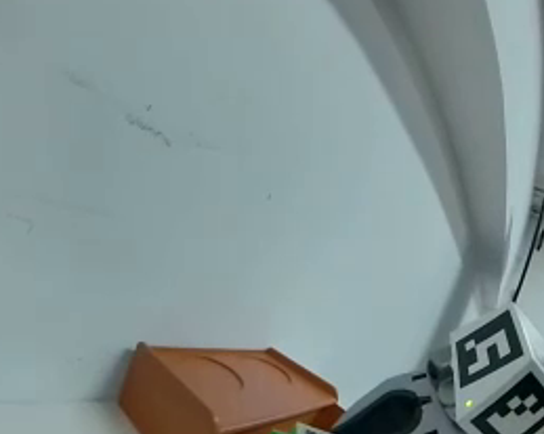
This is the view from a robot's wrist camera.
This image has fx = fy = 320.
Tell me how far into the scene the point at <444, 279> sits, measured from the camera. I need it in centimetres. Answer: About 134.6 centimetres
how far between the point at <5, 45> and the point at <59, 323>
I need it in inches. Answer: About 9.6 inches
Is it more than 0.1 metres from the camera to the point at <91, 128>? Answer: Yes
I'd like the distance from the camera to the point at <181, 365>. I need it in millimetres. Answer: About 309 millimetres
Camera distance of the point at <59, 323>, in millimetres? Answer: About 248 millimetres
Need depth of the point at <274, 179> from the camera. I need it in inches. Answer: About 16.9 inches
